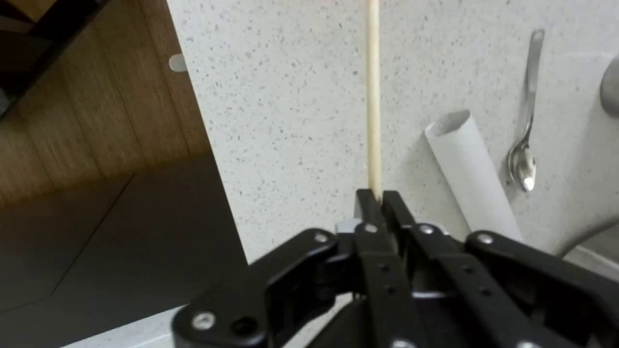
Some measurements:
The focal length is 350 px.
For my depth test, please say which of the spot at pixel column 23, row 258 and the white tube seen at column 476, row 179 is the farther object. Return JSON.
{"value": "spot at pixel column 23, row 258"}
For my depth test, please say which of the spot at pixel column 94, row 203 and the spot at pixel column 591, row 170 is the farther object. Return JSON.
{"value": "spot at pixel column 94, row 203"}
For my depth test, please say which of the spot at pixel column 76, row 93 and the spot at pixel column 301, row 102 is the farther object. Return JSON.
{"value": "spot at pixel column 76, row 93"}
